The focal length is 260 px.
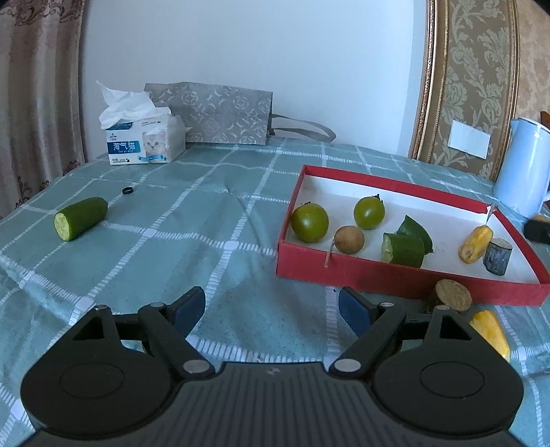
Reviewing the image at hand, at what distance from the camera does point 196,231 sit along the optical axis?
24.7 cm

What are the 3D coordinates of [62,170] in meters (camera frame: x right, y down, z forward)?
(-0.827, -0.230, 0.737)

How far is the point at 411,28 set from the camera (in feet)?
1.769

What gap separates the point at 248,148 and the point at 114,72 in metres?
0.737

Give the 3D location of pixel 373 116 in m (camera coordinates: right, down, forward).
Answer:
(0.320, -0.360, 0.717)

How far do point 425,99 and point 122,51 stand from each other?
1.051 m

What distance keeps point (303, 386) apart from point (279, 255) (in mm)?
139

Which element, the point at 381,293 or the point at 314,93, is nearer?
the point at 381,293

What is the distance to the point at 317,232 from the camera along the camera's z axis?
22.8cm

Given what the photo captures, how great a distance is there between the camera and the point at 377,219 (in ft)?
0.829

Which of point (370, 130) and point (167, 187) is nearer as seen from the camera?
point (167, 187)

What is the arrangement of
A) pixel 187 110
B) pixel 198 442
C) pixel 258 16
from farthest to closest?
pixel 258 16 > pixel 187 110 > pixel 198 442

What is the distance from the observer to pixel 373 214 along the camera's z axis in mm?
251

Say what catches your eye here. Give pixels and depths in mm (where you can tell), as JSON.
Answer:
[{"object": "cork-like stub", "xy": [449, 296], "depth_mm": 145}, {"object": "small black ring", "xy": [128, 190]}, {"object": "tissue box", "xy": [144, 139], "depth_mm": 384}, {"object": "red box", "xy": [406, 275], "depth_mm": 171}, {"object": "grey paper bag", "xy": [220, 112], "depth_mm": 490}, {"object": "brown fruit", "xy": [349, 240], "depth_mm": 218}]

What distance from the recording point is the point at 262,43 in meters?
0.641

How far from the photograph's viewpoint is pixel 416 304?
18.0 centimetres

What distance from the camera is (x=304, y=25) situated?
23.49 inches

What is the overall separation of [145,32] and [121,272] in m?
0.917
